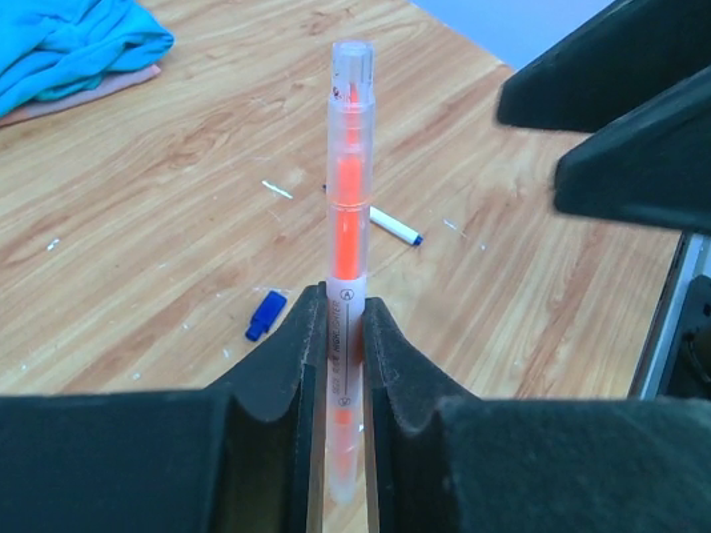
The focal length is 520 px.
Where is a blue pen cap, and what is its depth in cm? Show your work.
Position in the image: (274, 301)
Edge pixels: (250, 338), (280, 293)
Span in the image = sqrt((280 - 250)**2 + (338 - 293)**2) = 54 px
Real span ~ 3.4 cm
Distance = focal length * real span / span in the image = 520 * 3.4 / 54 = 32.7 cm
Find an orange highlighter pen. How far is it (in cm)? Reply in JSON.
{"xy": [350, 97], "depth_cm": 12.1}
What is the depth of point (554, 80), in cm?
14.5
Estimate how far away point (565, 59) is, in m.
0.14
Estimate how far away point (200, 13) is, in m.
0.51
